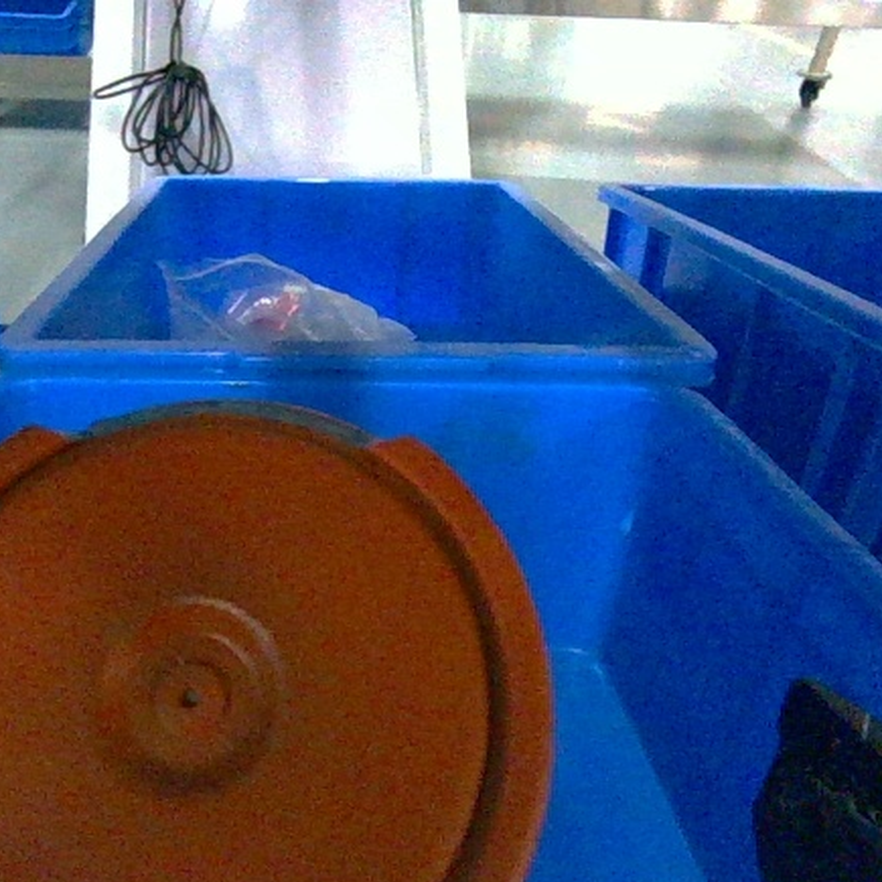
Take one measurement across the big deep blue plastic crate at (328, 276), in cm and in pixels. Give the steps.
True span ≈ 34.8 cm
Opposite edges: (65, 270), (633, 284)
Span in the image = √((633 − 65)² + (284 − 270)²) = 568 px
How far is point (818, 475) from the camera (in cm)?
47.7
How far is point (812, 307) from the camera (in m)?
0.464
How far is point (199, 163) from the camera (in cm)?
96.2
